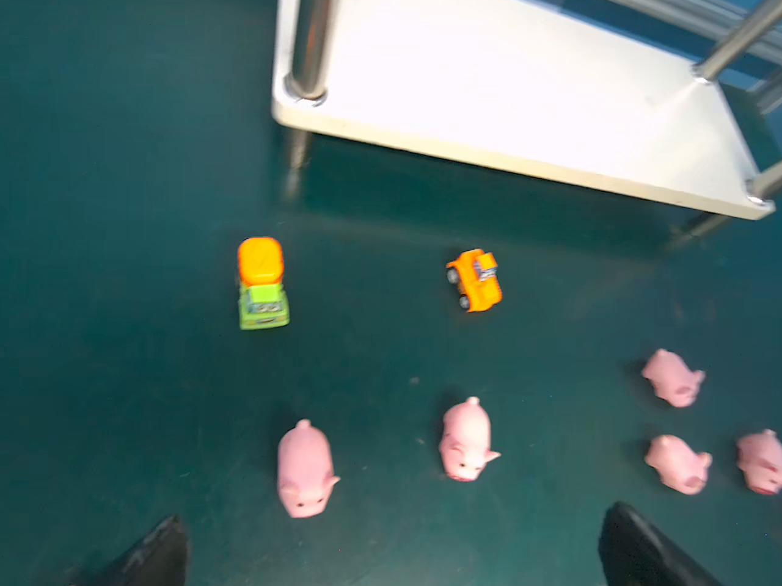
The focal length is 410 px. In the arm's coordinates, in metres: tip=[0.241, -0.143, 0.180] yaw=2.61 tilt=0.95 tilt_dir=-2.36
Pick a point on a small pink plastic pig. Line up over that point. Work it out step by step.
Small pink plastic pig: pixel (308, 479)
Going straight down, the gripper lands at: (294, 512)
Gap right in the image ≈ 0.005 m
Gap up in the image ≈ 0.016 m
Image right, in the arm's axes = (cos(yaw), sin(yaw)) = (cos(2.61), sin(2.61)) = (-0.862, 0.507)
Image up, in the arm's axes = (-sin(yaw), cos(yaw)) = (-0.507, -0.862)
Move = gap right × image right + gap up × image up = 0.005 × (-0.862, 0.507) + 0.016 × (-0.507, -0.862) = (-0.012, -0.011) m
Target = tip + move = (0.241, -0.143) + (-0.012, -0.011) = (0.229, -0.154) m
Distance to move = √((-0.012)² + (-0.011)²) = 0.016 m
Lined up to begin with (within 0.02 m)? 0.016 < 0.02, so yes
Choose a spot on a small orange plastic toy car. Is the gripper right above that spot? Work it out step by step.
Small orange plastic toy car: pixel (471, 271)
Going straight down, the gripper lands at: (294, 512)
Gap right in the image ≈ 0.120 m
Gap up in the image ≈ 0.154 m
Image right, in the arm's axes = (cos(yaw), sin(yaw)) = (cos(2.61), sin(2.61)) = (-0.862, 0.507)
Image up, in the arm's axes = (-sin(yaw), cos(yaw)) = (-0.507, -0.862)
Move = gap right × image right + gap up × image up = 0.120 × (-0.862, 0.507) + 0.154 × (-0.507, -0.862) = (-0.182, -0.072) m
Target = tip + move = (0.241, -0.143) + (-0.182, -0.072) = (0.059, -0.215) m
Distance to move = √((-0.182)² + (-0.072)²) = 0.196 m
Lined up (within 0.02 m)? 0.196 ≥ 0.02, so no
